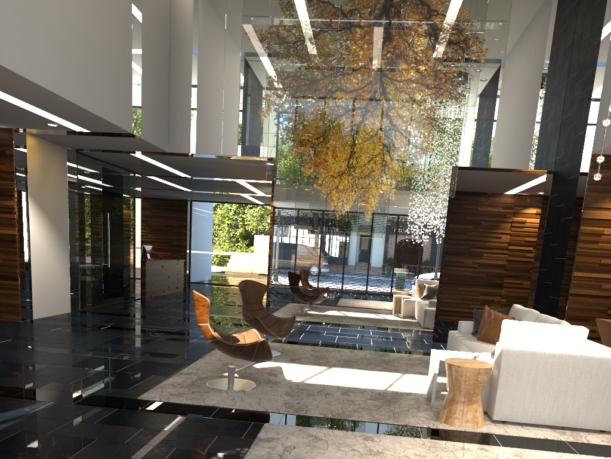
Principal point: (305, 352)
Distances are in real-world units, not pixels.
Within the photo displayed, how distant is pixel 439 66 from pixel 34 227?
645 cm

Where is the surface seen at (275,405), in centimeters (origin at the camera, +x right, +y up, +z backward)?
(-26, -46, -450)

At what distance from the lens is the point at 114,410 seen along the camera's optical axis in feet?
13.5

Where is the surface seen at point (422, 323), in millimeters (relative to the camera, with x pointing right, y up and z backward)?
(1951, 503, -8563)

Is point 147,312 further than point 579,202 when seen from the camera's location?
Yes

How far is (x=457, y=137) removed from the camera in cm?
713

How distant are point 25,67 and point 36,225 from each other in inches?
141

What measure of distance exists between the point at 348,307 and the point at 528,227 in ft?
16.1

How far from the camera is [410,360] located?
6.90 metres

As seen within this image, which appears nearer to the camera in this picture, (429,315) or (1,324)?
(1,324)

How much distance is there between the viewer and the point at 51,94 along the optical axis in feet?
18.0

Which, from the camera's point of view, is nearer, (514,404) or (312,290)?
(514,404)

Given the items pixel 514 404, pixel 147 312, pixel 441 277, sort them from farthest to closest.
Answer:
1. pixel 441 277
2. pixel 147 312
3. pixel 514 404

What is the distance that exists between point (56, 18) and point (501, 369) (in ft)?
18.5

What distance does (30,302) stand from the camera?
8.10 meters

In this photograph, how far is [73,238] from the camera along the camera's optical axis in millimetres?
9152

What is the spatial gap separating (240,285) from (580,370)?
159 inches

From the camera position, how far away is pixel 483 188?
33.7ft

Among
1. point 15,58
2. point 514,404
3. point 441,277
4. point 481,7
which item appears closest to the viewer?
point 514,404

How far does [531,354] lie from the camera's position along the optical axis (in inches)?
167

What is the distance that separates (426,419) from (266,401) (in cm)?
140

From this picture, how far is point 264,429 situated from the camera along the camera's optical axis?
388cm

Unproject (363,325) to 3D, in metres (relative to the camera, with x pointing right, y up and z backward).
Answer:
(0.98, 0.47, -8.68)
